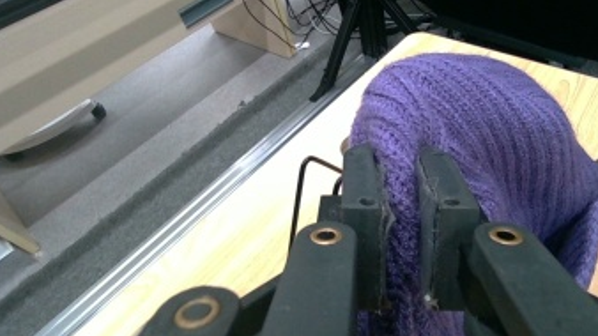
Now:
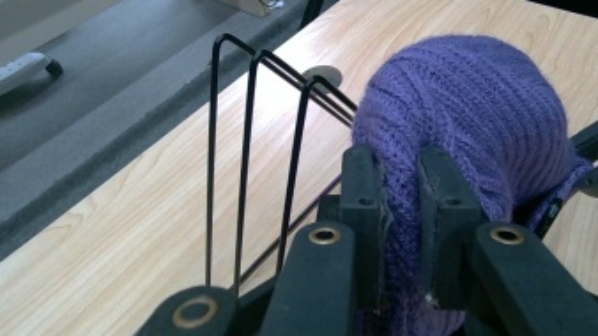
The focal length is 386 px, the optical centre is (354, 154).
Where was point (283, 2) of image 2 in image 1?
[309, 43]
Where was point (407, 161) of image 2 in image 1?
moved
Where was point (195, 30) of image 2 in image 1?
[226, 72]
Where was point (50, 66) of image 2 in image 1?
[95, 109]
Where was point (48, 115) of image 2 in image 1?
[93, 156]
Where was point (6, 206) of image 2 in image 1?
[56, 243]
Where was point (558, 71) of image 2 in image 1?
[580, 137]
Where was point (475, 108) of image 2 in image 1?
moved
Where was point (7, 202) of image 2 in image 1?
[57, 240]
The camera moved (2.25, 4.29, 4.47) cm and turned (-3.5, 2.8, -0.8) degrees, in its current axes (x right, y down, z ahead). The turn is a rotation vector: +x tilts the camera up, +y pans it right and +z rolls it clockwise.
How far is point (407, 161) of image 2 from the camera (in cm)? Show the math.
Same point in image 1: it moved, so can't triangulate
Estimated depth ~ 9.7 cm
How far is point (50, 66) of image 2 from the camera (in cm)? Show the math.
Same point in image 1: (95, 109)
Lens distortion: small
With the camera's turn undone = (95, 109) rotated by (3.5, -2.8, 0.8) degrees = (65, 79)
Shift in x = 65 - 50 = 15 px
Pixels from centre = 65 - 354 = -289 px
Depth = (focal length * move right - pixels from centre * move ahead) / shift = (386 * 2.25 - (-289) * 4.47) / 15 = (868.5 - (-1291.83)) / 15 = 2160.33 / 15 = 144.0 cm
